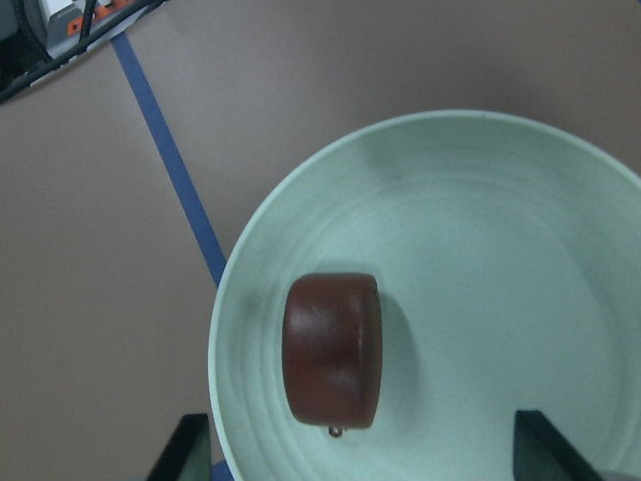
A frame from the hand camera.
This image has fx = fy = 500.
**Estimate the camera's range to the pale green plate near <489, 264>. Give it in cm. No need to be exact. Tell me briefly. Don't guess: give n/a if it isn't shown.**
It's roughly 22 centimeters from the lens.

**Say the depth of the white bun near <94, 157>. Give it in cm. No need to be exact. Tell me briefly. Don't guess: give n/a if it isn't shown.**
n/a

